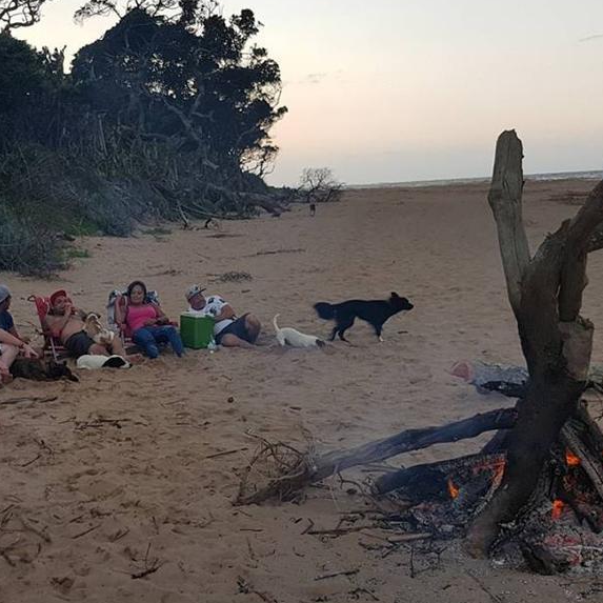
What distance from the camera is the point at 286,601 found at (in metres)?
3.66

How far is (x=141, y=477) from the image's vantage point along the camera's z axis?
5045 millimetres

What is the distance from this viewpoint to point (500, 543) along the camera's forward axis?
13.2 feet

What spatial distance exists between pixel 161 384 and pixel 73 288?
591cm

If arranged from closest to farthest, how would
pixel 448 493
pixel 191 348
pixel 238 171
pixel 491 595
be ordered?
1. pixel 491 595
2. pixel 448 493
3. pixel 191 348
4. pixel 238 171

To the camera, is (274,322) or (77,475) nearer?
(77,475)

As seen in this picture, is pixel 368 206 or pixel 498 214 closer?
pixel 498 214

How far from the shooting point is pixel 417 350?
28.8ft

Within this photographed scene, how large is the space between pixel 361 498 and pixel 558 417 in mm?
1371

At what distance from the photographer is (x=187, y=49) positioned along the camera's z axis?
1366 inches

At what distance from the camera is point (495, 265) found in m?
15.8

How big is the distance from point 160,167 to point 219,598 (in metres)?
24.1

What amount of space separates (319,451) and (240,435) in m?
0.69

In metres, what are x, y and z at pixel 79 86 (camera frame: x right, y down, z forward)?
(-7.89, -7.64, 27.48)

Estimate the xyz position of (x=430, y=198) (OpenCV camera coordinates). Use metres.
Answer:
(7.90, -6.35, 49.42)

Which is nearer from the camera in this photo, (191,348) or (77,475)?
(77,475)

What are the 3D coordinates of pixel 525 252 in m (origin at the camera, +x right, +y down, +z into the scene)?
(1.09, -0.24, 3.97)

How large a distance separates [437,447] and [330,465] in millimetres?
1291

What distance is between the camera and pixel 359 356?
854cm

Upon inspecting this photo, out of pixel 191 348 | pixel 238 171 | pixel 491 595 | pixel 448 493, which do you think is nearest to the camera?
pixel 491 595

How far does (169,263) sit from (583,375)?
1315 centimetres

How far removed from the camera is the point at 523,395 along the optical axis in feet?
13.5

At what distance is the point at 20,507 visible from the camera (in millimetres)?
4457
